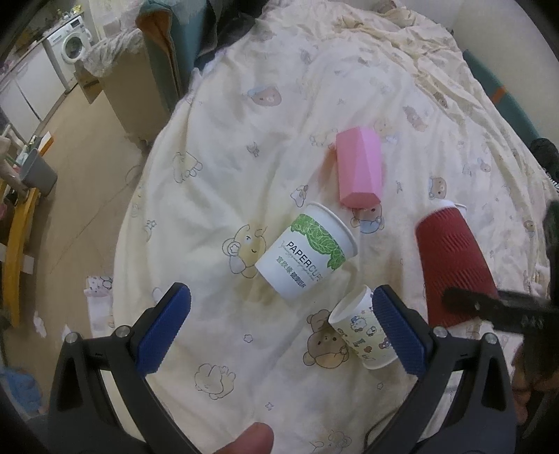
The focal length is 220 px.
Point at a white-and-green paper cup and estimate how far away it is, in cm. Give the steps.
Pixel: (307, 250)
Edge pixels: (273, 288), (341, 220)
Apparent span = sqrt((341 - 273)^2 + (288 - 220)^2) = 96 px
Actual span: about 8.4 cm
Distance from the camera = focal length * actual span / apparent span = 220 * 8.4 / 96 = 19.2 cm
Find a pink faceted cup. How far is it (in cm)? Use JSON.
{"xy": [360, 168], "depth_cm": 24.2}
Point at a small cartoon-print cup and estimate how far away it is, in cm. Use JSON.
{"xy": [363, 332], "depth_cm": 16.9}
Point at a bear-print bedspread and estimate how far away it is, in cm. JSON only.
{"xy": [227, 175], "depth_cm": 23.0}
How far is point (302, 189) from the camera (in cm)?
26.6
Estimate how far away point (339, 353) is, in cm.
20.1
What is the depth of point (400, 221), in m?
0.275
